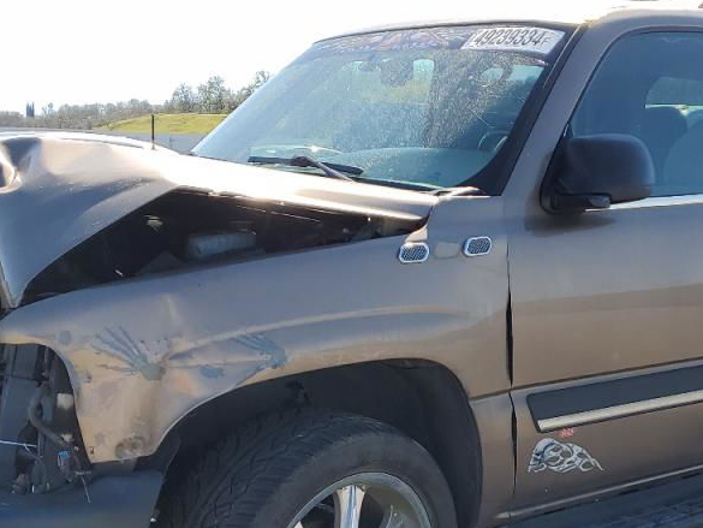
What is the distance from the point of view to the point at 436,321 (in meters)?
3.04

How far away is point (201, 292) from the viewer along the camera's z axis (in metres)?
2.72

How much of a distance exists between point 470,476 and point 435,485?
0.61 ft

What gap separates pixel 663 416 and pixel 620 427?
0.19m

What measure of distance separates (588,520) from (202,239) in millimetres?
1532

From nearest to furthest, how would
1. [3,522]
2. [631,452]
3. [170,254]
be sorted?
[3,522], [170,254], [631,452]

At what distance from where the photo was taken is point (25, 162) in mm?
2821

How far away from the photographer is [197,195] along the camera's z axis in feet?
9.27

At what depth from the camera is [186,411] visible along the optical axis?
2.68m

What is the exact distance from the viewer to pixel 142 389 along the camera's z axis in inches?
103

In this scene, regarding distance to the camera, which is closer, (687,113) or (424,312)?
(424,312)

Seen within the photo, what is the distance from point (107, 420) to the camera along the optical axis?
2610 millimetres

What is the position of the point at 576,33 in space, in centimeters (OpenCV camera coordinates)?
(70, -71, 360)

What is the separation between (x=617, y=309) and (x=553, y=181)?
436mm

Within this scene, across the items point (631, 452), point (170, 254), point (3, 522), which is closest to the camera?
point (3, 522)

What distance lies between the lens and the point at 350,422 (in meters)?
2.93

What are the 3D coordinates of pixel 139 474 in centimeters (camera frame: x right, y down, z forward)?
(-48, 48, 265)

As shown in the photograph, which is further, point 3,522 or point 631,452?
point 631,452

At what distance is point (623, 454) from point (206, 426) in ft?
4.43

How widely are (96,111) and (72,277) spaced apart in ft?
76.6

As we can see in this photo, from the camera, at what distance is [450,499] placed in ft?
10.2

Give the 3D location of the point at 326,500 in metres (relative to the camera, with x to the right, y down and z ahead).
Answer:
(-0.07, 0.62, 3.02)
